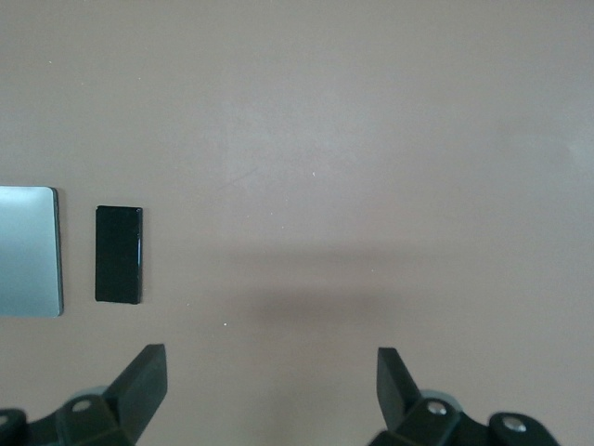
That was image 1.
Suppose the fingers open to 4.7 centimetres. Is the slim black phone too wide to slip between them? yes
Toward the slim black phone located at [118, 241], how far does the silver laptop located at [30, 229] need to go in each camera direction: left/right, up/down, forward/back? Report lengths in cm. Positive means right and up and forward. [14.0, -1.8, 0.5]
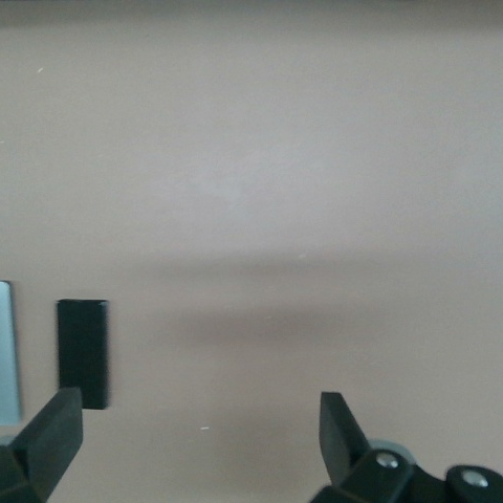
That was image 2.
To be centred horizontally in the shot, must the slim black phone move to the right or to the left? right
